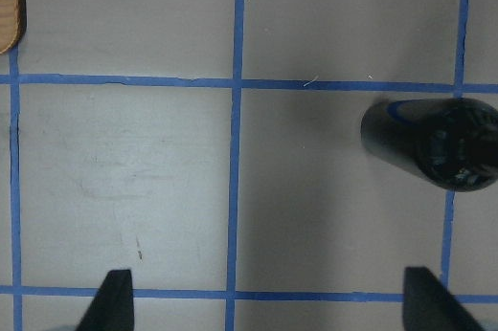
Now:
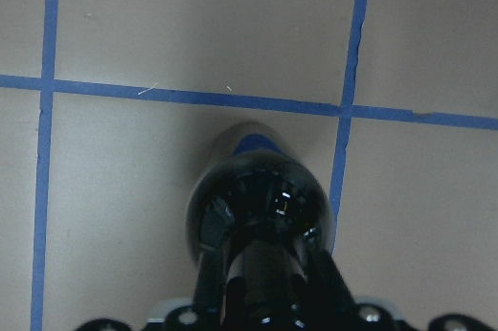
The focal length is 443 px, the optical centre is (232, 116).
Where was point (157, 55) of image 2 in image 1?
[316, 56]
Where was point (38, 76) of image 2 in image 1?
[230, 77]
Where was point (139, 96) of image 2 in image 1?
[304, 87]
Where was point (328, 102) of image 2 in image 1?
[445, 82]
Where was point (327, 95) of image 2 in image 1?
[443, 77]
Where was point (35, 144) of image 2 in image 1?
[229, 128]
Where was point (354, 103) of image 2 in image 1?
[464, 82]
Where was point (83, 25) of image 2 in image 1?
[262, 38]
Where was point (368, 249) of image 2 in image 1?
[480, 192]
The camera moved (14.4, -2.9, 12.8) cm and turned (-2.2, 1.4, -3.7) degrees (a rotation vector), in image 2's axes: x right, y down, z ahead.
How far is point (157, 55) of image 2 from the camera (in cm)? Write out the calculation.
In image 1: (316, 56)
Lens distortion: small
Without the rotation = (316, 56) rotated by (2.2, -1.4, 3.7) degrees = (310, 44)
Parallax in x = 310 − 157 = 153 px
Pixels from centre = 310 − 232 = 78 px
Depth = (focal length × move right − pixels from centre × move ahead) / parallax = (443 × 14.4 − 78 × 12.8) / 153 = (6379.2 − 998.4) / 153 = 5380.8 / 153 = 35.2 cm
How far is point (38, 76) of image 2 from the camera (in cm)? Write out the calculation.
In image 1: (230, 77)
Lens distortion: small
Without the rotation = (230, 77) rotated by (2.2, -1.4, 3.7) degrees = (222, 59)
Parallax in x = 222 − 38 = 184 px
Pixels from centre = 222 − 232 = -10 px
Depth = (focal length × move right − pixels from centre × move ahead) / parallax = (443 × 14.4 − (-10) × 12.8) / 184 = (6379.2 − (-128)) / 184 = 6507.2 / 184 = 35.4 cm
